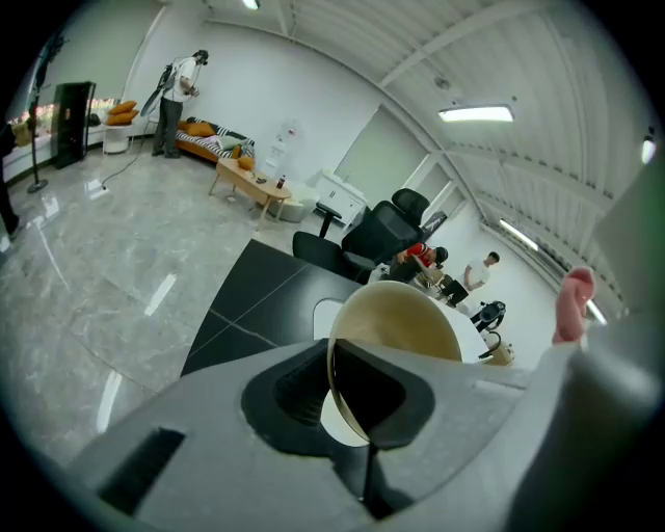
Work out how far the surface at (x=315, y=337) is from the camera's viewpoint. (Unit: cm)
The surface at (x=315, y=337) sits about 28.0 centimetres away.
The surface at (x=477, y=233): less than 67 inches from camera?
no
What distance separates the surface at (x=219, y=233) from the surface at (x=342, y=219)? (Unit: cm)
About 224.8 centimetres, straight-line.
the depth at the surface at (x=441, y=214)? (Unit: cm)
Around 396.9 centimetres.
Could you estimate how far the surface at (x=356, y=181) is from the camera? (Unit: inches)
Close to 122.2 inches.
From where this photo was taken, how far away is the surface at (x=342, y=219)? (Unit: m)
That's 3.064 metres.
